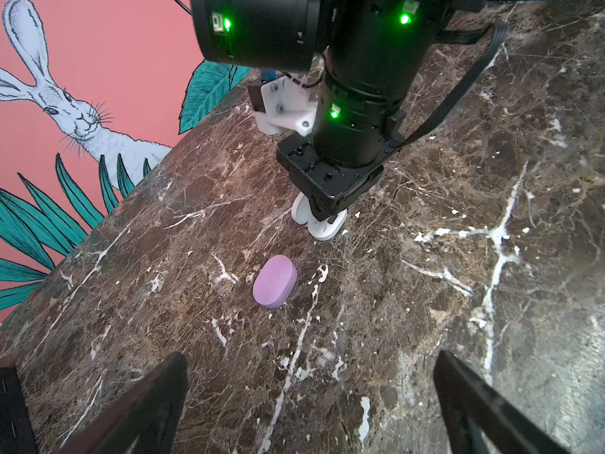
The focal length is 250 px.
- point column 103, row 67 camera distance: 46.3 centimetres
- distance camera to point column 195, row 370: 31.1 centimetres
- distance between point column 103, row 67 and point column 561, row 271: 71.6 centimetres
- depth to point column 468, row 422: 8.1 centimetres
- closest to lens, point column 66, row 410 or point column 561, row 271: point column 561, row 271
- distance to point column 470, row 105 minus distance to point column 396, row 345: 9.9 centimetres
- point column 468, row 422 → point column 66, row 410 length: 47.6 centimetres
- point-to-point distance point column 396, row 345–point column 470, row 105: 32.3 centimetres
